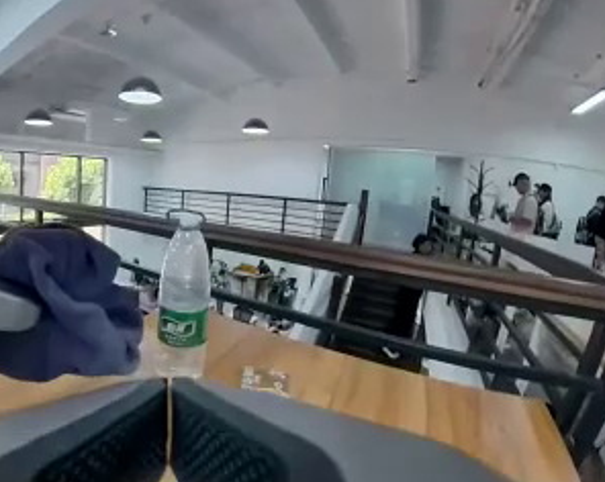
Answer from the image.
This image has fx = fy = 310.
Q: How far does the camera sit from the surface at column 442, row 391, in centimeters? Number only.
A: 65.5
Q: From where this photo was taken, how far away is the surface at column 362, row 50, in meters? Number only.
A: 4.598
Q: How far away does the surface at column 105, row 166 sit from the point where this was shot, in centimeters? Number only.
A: 537.7
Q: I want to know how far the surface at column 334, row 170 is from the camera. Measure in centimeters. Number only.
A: 599.9
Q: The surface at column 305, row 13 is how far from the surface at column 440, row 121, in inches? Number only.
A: 113.1
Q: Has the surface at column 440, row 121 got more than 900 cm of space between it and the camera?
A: No
